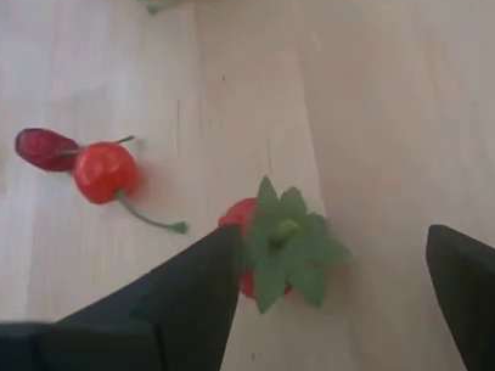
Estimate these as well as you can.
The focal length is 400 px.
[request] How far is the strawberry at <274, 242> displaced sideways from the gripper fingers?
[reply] 1.8 cm to the left
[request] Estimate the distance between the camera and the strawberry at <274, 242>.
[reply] 11.9 cm
